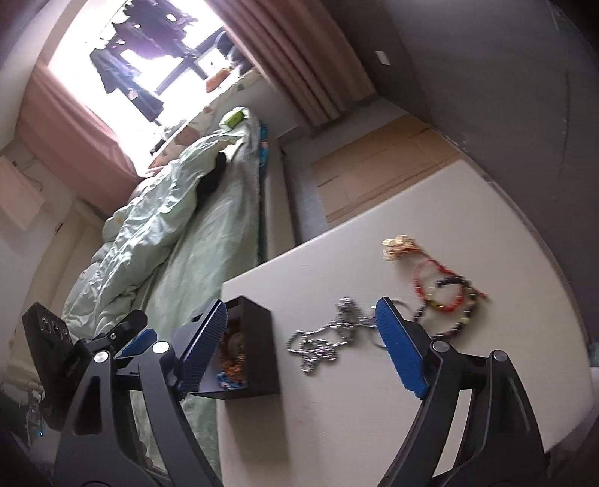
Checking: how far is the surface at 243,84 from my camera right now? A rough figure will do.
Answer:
roughly 127 cm
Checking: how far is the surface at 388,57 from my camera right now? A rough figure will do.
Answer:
roughly 82 cm
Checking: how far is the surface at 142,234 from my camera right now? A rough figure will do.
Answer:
roughly 67 cm
